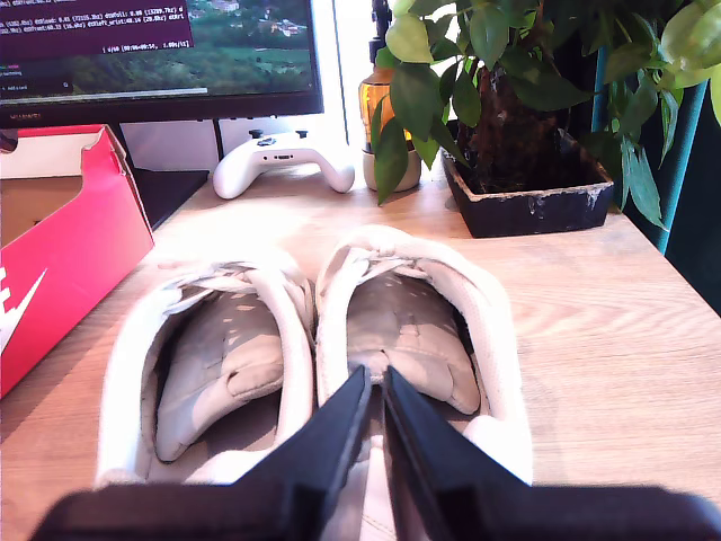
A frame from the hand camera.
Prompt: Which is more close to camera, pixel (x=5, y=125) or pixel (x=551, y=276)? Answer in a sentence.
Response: Of pixel (x=5, y=125) and pixel (x=551, y=276), the camera is closer to pixel (x=551, y=276).

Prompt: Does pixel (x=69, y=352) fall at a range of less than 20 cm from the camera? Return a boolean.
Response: False

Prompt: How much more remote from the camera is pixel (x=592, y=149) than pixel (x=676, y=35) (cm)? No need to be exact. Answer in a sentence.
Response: Relative to the camera, pixel (x=592, y=149) is deeper than pixel (x=676, y=35) by 11 cm.

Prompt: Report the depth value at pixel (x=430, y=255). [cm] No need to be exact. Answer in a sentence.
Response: In camera coordinates, pixel (x=430, y=255) has a depth of 25 cm.

